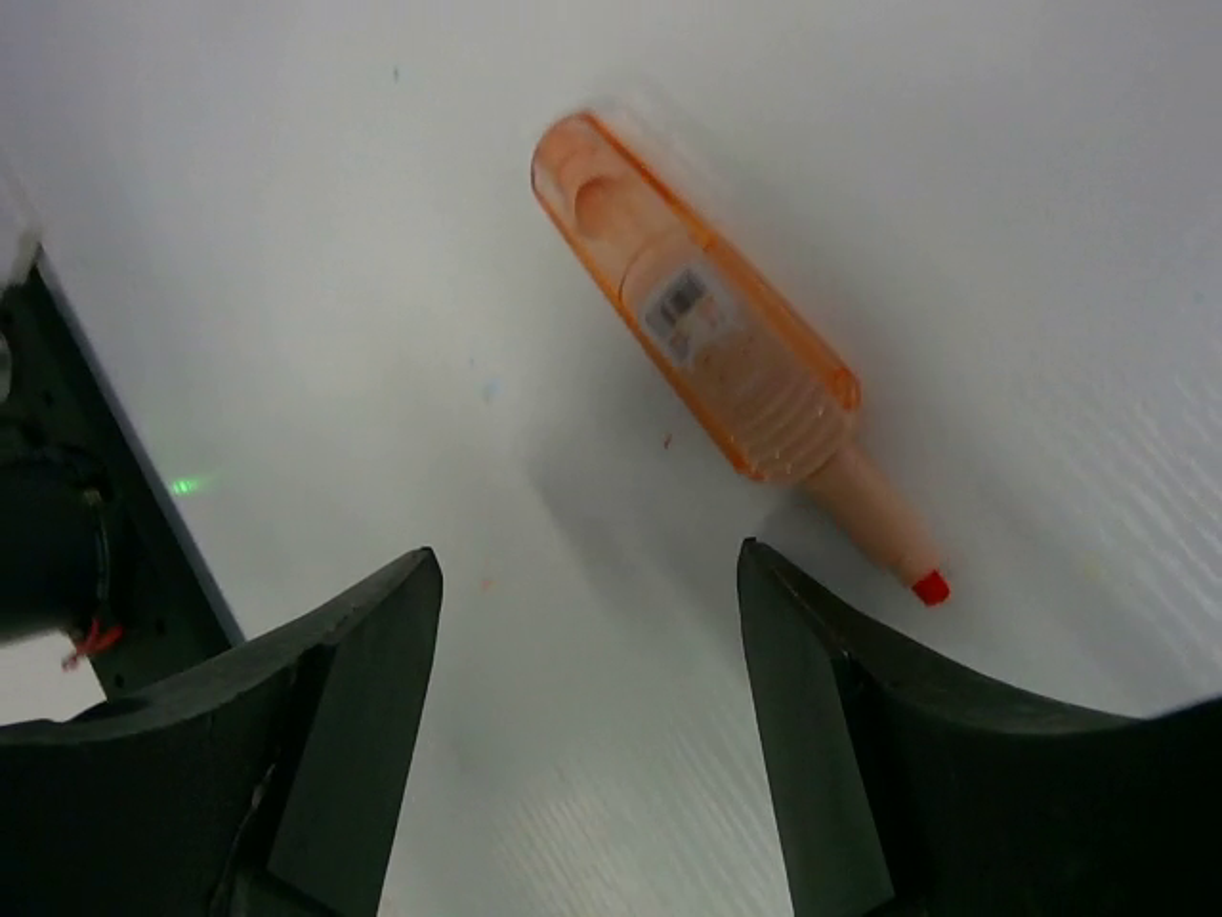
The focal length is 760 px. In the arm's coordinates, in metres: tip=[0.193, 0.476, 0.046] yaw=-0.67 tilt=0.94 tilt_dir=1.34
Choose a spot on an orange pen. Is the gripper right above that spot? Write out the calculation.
Orange pen: at (774, 396)
Where the gripper would land: (633, 547)
Offset right in the picture ≈ 0.038 m
Offset up in the picture ≈ 0.031 m
Picture right, in the arm's axes = (cos(yaw), sin(yaw)) = (cos(-0.67), sin(-0.67)) = (0.784, -0.621)
Picture up, in the arm's axes = (-sin(yaw), cos(yaw)) = (0.621, 0.784)
Move = offset right × picture right + offset up × picture up = 0.038 × (0.784, -0.621) + 0.031 × (0.621, 0.784) = (0.049, 0.001) m
Target = tip + move = (0.193, 0.476) + (0.049, 0.001) = (0.242, 0.477) m
Distance to move = √(0.049² + 0.001²) = 0.049 m
Lined up (within 0.02 m)? 0.049 ≥ 0.02, so no
